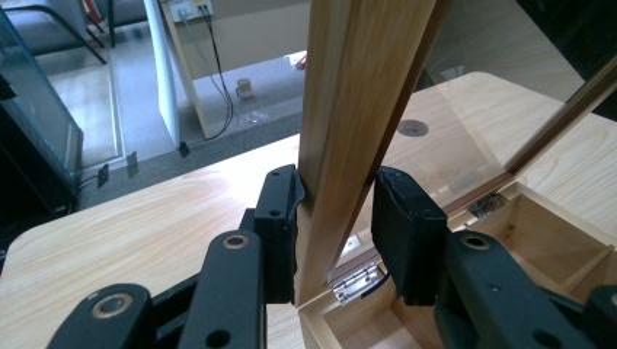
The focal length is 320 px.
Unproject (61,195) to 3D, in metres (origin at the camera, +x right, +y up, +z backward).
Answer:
(-0.977, -0.083, -1.239)

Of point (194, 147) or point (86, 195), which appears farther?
point (194, 147)

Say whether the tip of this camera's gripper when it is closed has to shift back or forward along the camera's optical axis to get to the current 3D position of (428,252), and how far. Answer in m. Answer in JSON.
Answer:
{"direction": "back", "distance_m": 0.038}

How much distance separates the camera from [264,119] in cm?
181.5

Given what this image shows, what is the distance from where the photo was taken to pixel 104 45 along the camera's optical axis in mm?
3026

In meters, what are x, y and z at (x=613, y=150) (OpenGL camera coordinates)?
(0.407, 0.032, -0.419)

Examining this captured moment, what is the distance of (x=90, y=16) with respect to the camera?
10.244ft

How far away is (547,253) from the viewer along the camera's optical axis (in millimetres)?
273

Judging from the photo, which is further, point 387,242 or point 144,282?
point 144,282

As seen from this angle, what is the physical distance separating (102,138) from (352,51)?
6.822 feet

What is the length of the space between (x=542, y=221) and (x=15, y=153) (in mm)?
1391

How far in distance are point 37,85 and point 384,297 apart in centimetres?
171.5

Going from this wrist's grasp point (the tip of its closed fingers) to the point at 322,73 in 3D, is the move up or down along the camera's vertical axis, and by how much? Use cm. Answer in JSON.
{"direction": "up", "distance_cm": 3.0}

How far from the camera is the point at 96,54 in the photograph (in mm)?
2661

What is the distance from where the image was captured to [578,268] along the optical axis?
25.4 centimetres

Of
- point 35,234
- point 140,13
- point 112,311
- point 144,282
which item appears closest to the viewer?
point 112,311

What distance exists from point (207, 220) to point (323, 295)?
0.686 ft

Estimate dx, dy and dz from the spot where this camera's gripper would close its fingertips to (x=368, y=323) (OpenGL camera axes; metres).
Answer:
(0.041, -0.118, -0.151)

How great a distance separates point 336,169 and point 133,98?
243.6 cm

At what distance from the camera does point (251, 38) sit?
4.960 feet

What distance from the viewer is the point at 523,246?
29.3cm

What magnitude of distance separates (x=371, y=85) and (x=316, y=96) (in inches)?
0.54

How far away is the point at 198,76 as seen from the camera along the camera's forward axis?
1508 millimetres

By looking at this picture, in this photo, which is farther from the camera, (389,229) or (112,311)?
(389,229)

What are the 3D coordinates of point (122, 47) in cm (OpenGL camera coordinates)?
(-175.8, 120.8, -296.7)

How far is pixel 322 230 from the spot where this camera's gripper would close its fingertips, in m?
0.016

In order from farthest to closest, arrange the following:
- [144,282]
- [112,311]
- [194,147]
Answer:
1. [194,147]
2. [144,282]
3. [112,311]
